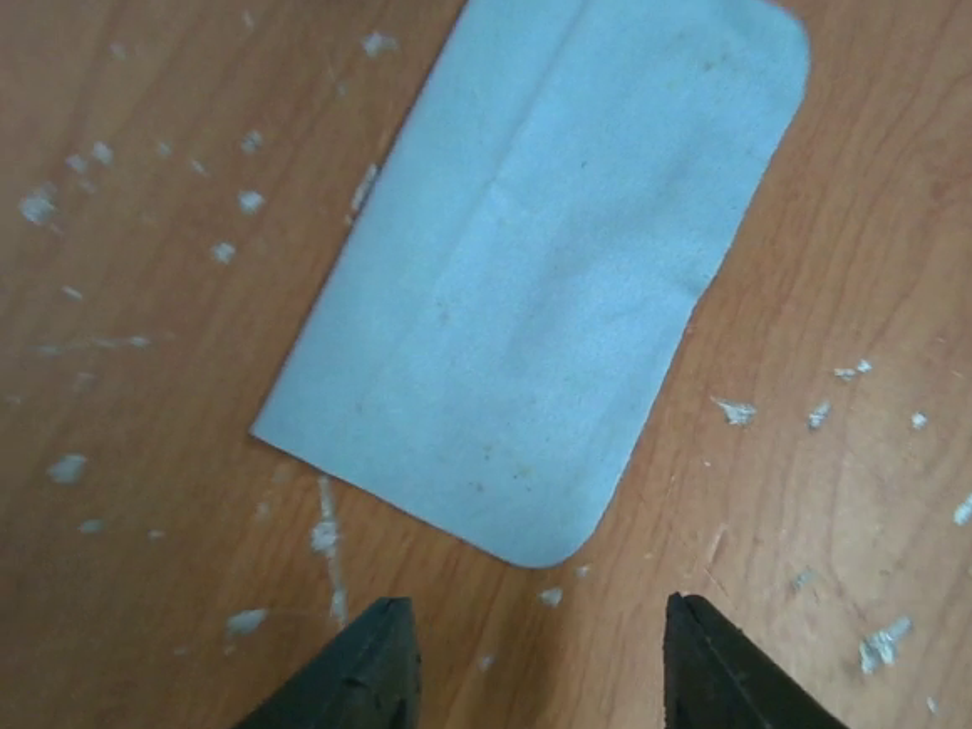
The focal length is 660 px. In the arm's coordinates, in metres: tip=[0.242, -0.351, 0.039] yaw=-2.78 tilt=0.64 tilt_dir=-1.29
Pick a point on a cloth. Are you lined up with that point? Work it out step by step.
Cloth: at (537, 277)
Where the gripper would land if lowered vertically: (530, 611)
Error right in the image ≈ 0.002 m
Error up in the image ≈ 0.068 m
Image right, in the arm's axes = (cos(yaw), sin(yaw)) = (cos(-2.78), sin(-2.78)) = (-0.935, -0.354)
Image up, in the arm's axes = (-sin(yaw), cos(yaw)) = (0.354, -0.935)
Move = error right × image right + error up × image up = 0.002 × (-0.935, -0.354) + 0.068 × (0.354, -0.935) = (0.022, -0.064) m
New position = tip + move = (0.242, -0.351) + (0.022, -0.064) = (0.264, -0.415) m
Distance to move = √(0.022² + (-0.064)²) = 0.068 m
Lined up (within 0.02 m)? 0.068 ≥ 0.02, so no
